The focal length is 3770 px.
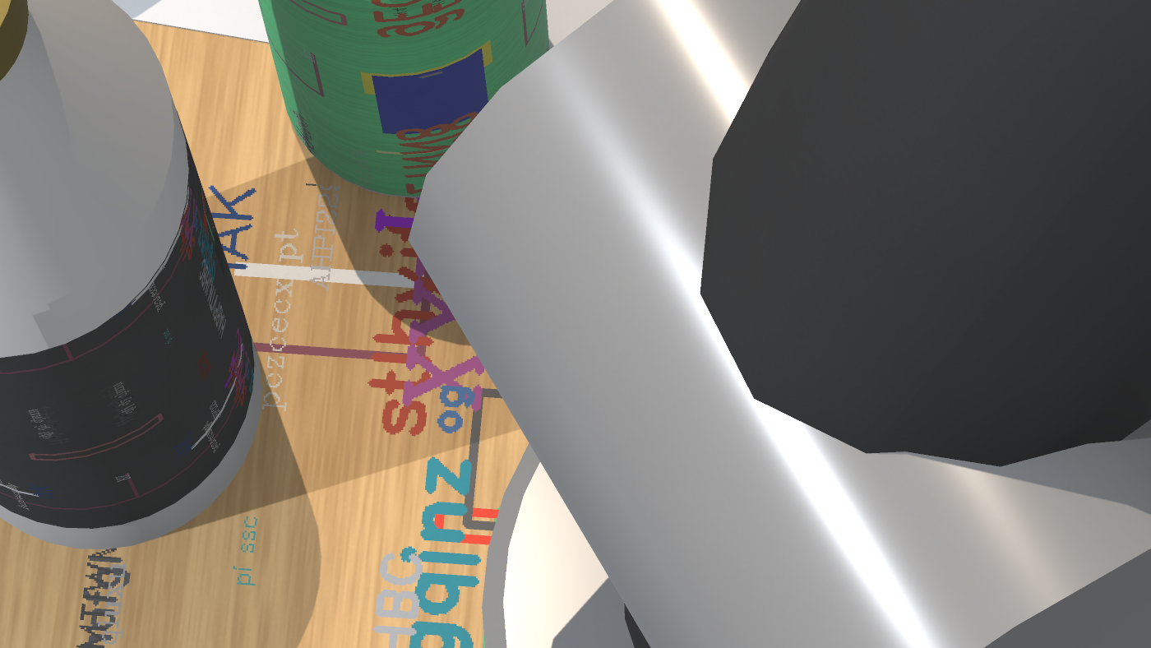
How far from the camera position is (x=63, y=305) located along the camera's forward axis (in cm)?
59.2

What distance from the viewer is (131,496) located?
0.688m

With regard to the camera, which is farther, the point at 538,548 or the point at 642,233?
the point at 538,548

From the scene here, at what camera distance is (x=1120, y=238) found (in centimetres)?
44.6

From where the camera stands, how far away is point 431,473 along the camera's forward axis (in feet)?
2.361

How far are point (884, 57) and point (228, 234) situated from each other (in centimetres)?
30.3

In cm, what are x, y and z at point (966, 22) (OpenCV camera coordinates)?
(4.5, -3.5, 43.6)

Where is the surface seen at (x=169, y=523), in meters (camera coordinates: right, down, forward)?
(-0.077, 0.038, 0.712)

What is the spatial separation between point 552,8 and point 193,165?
141 millimetres

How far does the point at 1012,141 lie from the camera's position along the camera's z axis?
44.0cm

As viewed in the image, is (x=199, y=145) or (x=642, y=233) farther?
(x=199, y=145)

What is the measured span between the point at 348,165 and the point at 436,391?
47 mm

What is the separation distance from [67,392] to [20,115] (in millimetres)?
77

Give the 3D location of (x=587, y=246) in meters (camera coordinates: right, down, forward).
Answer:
(0.002, -0.011, 0.517)

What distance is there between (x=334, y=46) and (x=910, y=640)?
0.213 meters

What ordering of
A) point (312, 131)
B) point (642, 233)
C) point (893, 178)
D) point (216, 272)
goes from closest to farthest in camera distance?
1. point (893, 178)
2. point (642, 233)
3. point (216, 272)
4. point (312, 131)

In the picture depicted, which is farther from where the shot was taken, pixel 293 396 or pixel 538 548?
pixel 293 396

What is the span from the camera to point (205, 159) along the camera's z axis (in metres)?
0.741

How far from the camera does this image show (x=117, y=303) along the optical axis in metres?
0.604

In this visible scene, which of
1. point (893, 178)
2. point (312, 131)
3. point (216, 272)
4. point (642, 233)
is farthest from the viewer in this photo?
point (312, 131)

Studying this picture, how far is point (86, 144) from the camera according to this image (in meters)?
0.576

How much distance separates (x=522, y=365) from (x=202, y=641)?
0.637 feet

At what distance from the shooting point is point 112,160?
1.910 feet
